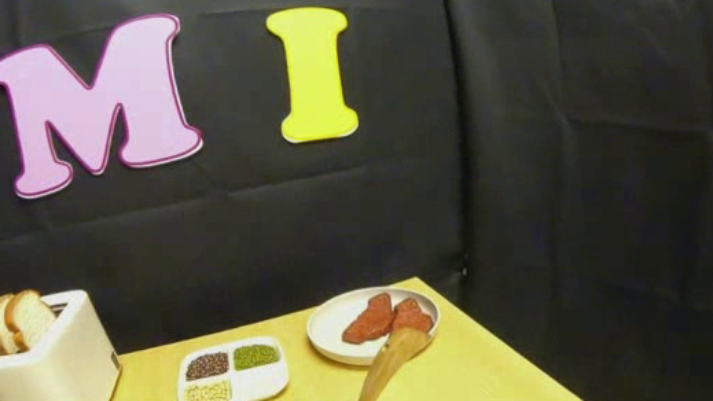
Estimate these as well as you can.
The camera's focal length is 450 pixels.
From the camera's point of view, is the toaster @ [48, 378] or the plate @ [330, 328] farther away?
the plate
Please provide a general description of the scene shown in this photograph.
The photograph shows a yellow tabletop holding several food-related items, including a white toaster with bread, a divided white dish with small grains or beans, and a white plate with reddish-brown pieces resembling meat. A wooden-looking implement extends towards the plate from the bottom of the view. Behind the table hangs a black backdrop, on which a pink letter M and a yellow letter I are displayed.
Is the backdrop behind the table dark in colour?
Yes, the backdrop behind the table is black.
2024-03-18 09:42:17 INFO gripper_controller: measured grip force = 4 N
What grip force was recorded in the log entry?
The recorded grip force was 4 N.
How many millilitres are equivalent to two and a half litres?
Two and a half litres are equivalent to 2,500 millilitres.
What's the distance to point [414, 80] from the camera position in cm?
about 95.2cm
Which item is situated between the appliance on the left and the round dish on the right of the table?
The white divided dish is situated between the toaster and the round plate.
